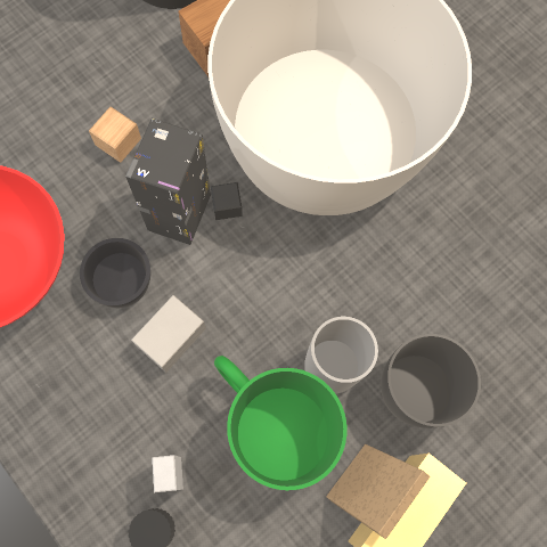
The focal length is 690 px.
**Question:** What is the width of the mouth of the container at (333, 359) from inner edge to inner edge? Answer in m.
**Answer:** 0.04 m.

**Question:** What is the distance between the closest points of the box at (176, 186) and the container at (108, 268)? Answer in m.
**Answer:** 0.02 m.

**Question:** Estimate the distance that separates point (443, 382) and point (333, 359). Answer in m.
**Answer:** 0.09 m.

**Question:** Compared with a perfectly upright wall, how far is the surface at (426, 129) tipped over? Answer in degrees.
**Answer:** 13 degrees.

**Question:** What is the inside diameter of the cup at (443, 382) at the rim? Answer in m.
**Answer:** 0.06 m.

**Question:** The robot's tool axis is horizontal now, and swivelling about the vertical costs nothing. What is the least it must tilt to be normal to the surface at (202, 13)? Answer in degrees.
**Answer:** 90 degrees.

